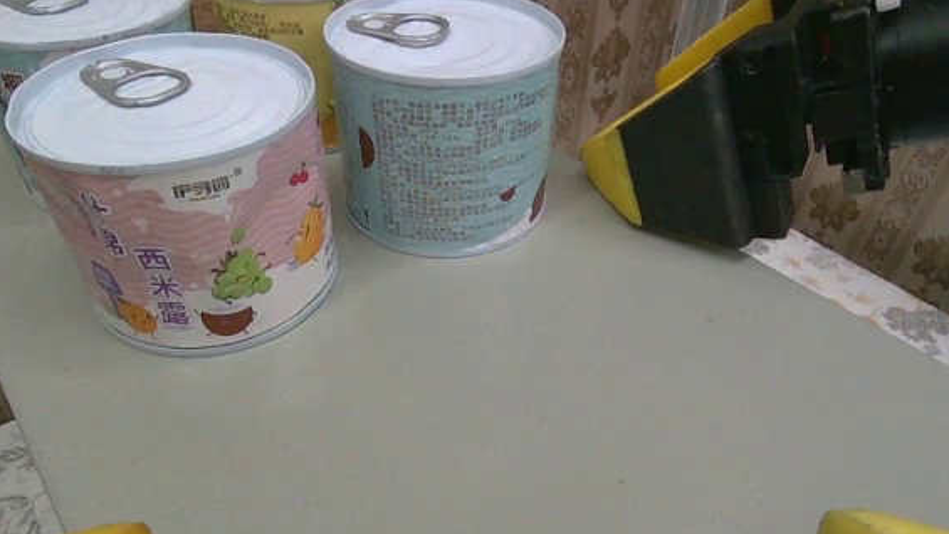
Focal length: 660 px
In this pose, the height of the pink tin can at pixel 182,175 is 6.0 cm.
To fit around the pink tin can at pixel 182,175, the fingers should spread 6.8 cm.
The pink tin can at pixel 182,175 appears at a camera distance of 14.6 cm.
